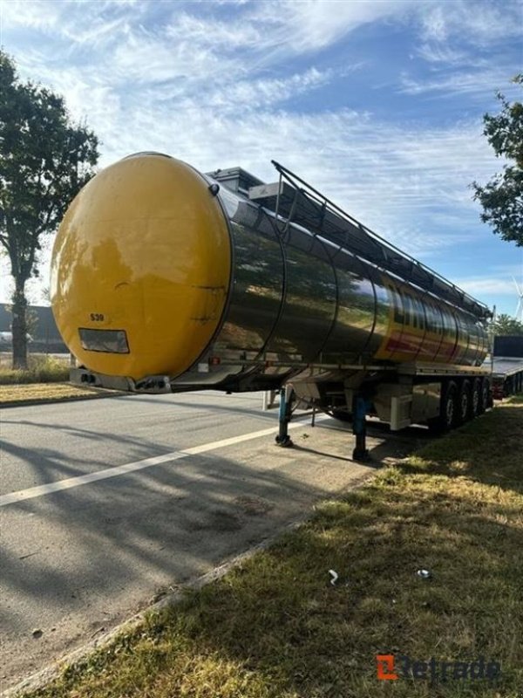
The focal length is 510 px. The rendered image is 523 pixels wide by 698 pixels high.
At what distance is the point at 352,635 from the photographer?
291cm

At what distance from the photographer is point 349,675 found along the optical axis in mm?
2570

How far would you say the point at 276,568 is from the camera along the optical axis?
379 cm

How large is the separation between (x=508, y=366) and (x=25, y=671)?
21.0 meters

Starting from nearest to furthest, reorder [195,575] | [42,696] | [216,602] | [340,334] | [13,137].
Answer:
[42,696], [216,602], [195,575], [340,334], [13,137]

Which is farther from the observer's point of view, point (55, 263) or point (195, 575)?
point (55, 263)

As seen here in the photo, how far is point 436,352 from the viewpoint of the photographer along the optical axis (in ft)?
35.2

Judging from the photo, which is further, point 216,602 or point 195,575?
point 195,575

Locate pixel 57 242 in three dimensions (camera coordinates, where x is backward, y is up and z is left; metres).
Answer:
(-4.88, 1.02, 1.97)

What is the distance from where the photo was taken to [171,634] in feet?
9.57

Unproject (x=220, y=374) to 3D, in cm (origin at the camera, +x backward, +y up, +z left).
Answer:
(-479, -24, 39)

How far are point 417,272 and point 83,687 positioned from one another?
348 inches

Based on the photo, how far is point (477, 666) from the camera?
8.75 feet

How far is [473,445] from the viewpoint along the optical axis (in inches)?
353

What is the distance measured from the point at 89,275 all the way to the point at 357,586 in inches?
129

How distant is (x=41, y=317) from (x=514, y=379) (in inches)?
1938

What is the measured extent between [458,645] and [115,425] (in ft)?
26.9

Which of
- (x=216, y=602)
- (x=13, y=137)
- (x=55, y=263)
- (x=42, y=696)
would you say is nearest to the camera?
(x=42, y=696)

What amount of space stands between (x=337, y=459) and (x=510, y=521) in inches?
131

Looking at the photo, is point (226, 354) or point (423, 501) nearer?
point (226, 354)

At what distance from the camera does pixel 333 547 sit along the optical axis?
13.7 feet

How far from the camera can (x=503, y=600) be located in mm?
3262

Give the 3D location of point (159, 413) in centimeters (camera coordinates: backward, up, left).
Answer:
(-1172, -149, 237)
